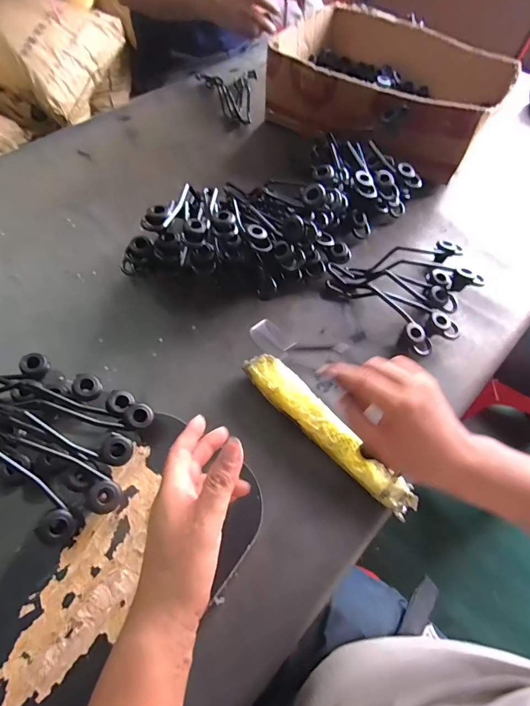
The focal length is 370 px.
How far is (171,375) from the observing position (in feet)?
1.635

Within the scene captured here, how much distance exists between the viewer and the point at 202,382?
493mm

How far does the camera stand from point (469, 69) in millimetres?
767

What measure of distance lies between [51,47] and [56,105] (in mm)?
189

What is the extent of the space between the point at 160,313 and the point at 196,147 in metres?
0.408

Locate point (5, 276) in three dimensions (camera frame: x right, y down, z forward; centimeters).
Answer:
(-40.3, -11.7, 57.8)

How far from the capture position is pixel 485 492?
32.3cm

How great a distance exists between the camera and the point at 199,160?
0.748 meters

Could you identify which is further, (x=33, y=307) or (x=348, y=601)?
(x=33, y=307)

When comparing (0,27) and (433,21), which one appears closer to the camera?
(0,27)

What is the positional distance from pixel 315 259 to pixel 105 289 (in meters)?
0.328

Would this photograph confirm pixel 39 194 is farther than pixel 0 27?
No

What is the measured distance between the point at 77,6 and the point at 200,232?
1.664 meters

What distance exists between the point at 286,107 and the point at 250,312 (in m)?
0.486

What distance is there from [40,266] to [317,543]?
0.573m

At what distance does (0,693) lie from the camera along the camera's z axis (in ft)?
1.030

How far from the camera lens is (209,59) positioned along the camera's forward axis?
44.64 inches

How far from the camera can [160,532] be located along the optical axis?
0.264m

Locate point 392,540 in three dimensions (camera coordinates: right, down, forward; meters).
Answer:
(0.372, 0.552, 1.073)

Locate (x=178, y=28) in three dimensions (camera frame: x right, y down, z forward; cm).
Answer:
(-23.5, -87.5, 104.2)

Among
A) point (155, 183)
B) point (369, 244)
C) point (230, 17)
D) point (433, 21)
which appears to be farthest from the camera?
point (433, 21)

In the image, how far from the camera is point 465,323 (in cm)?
55.9

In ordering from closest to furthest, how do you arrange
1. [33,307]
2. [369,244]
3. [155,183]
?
1. [33,307]
2. [369,244]
3. [155,183]
